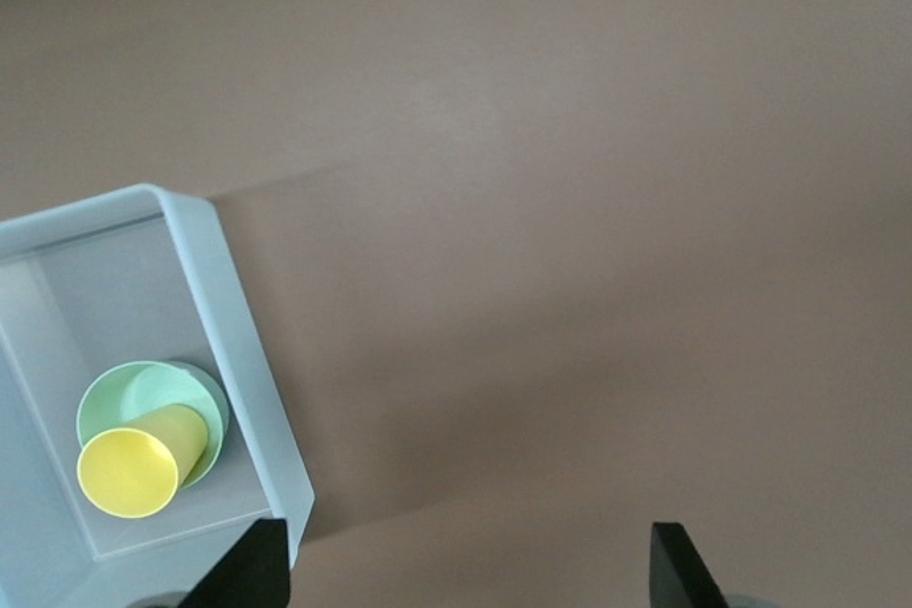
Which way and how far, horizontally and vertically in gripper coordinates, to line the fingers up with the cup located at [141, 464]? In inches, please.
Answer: 11.3 in to the left, then 3.9 in down
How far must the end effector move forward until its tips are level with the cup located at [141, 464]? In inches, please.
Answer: About 12.5 in
